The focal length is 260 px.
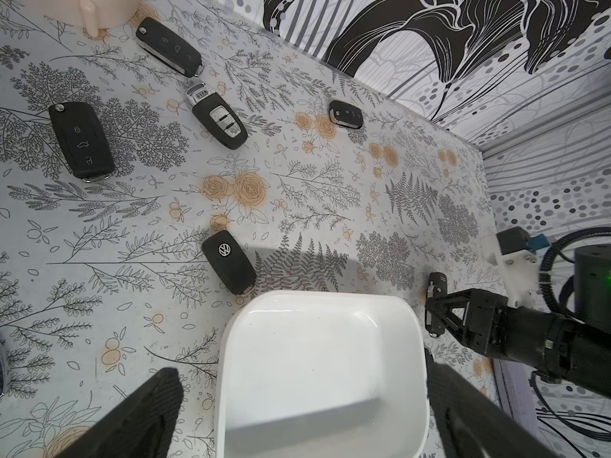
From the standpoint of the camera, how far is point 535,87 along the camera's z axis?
1.838ft

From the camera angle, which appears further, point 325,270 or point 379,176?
point 379,176

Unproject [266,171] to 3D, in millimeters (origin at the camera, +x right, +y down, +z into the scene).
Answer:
(-51, -70, 337)

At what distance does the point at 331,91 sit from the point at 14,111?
39.0 centimetres

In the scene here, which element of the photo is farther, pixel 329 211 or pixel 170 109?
pixel 329 211

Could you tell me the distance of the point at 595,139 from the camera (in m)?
0.578

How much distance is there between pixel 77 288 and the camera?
21.3 cm

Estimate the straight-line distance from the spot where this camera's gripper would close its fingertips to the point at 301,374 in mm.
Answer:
229

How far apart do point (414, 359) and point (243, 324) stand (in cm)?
22.8

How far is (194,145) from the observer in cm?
29.3

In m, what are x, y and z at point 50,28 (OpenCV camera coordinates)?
(-0.247, -0.182, 0.244)

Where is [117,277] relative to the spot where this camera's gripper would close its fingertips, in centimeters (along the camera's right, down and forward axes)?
(-16.9, -1.0, 13.5)

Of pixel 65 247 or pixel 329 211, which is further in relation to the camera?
pixel 329 211

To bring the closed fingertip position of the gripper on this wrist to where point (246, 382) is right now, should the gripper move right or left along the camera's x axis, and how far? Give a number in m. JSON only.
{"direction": "left", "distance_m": 0.059}

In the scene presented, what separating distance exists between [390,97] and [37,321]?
63.2 cm

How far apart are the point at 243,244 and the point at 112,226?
126mm

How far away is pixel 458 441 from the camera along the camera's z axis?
7.8 cm

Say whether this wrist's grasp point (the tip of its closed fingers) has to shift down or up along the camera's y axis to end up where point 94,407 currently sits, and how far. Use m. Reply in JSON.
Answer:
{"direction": "down", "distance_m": 0.084}

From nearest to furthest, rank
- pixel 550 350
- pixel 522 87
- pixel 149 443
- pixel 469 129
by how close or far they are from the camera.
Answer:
pixel 149 443
pixel 550 350
pixel 522 87
pixel 469 129

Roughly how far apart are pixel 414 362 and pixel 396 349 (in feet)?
0.082

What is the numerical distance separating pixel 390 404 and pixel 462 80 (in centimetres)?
57.5

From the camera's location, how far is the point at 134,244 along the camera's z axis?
0.793 feet

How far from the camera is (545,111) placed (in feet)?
2.044

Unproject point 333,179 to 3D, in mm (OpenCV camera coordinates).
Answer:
(42, -70, 396)

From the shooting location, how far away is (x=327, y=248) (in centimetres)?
36.1

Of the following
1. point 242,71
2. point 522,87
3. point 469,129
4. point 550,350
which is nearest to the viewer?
point 550,350

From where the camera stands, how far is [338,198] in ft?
1.290
